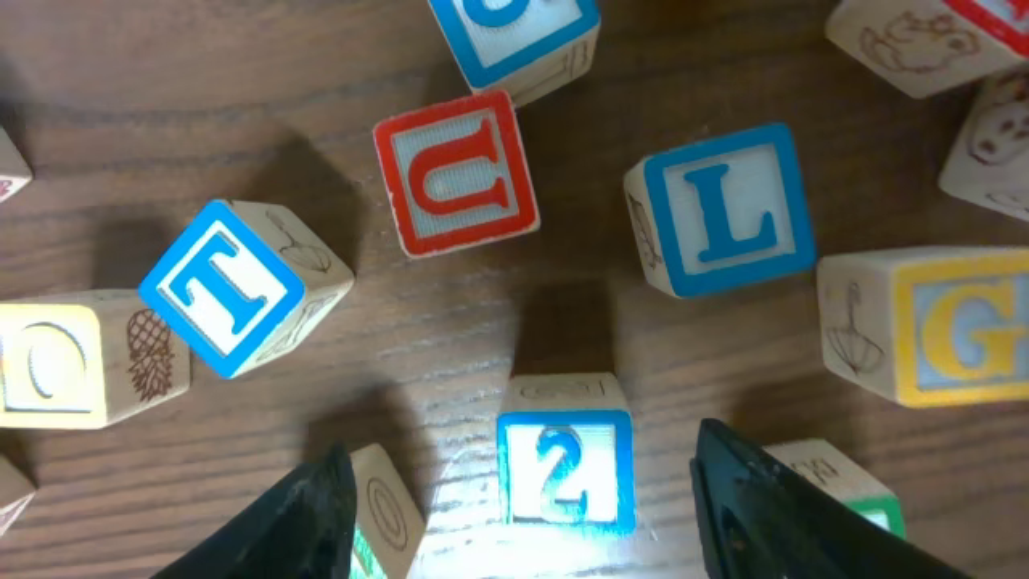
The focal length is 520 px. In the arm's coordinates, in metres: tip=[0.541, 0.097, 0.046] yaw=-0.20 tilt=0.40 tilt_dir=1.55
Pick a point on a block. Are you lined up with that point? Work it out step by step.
Block: pixel (248, 282)
Going straight down, the gripper lands at: (515, 442)
Error right in the picture: about -0.060 m
Error up in the picture: about 0.035 m
Picture right, in the arm's axes = (cos(yaw), sin(yaw)) = (cos(-0.20), sin(-0.20)) = (0.980, -0.199)
Picture up, in the arm's axes = (-sin(yaw), cos(yaw)) = (0.199, 0.980)
Move = error right * picture right + error up * picture up = -0.060 * (0.980, -0.199) + 0.035 * (0.199, 0.980) = (-0.052, 0.046) m
Goal = tip + move = (0.541, 0.097) + (-0.052, 0.046) = (0.489, 0.143) m
Distance to move = sqrt((-0.052)^2 + 0.046^2) = 0.069 m
Lined up (within 0.02 m)? 0.069 >= 0.02, so no
